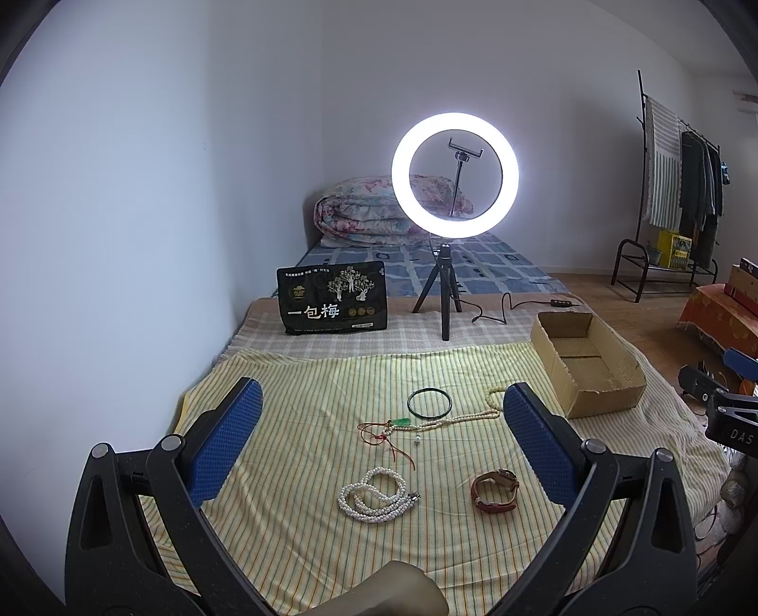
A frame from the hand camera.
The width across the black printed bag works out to 15.0 cm.
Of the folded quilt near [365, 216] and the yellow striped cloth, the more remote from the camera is the folded quilt.
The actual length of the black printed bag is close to 23.6 cm.
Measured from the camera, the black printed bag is 62.6 cm away.
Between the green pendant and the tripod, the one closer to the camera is the green pendant.
